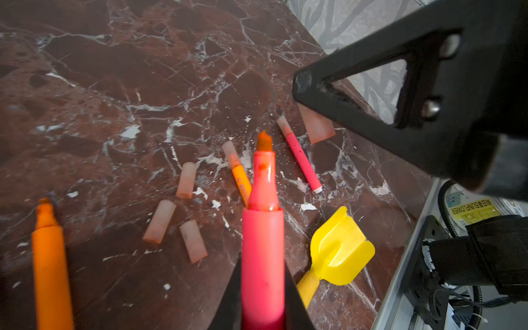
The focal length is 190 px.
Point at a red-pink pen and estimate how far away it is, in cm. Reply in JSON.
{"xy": [307, 168], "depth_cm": 28.9}
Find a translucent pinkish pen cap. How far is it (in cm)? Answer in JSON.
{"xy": [186, 186], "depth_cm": 20.1}
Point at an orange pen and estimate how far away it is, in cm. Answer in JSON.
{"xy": [50, 272], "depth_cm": 13.1}
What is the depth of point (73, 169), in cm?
17.4
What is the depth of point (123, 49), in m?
0.259
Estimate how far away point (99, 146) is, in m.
0.192
